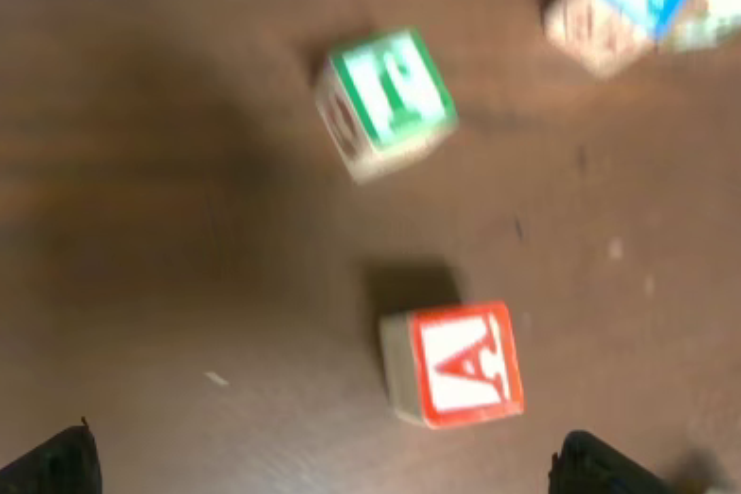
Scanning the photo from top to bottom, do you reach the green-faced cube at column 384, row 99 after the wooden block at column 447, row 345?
no
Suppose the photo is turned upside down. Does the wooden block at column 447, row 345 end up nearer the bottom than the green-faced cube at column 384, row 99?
no
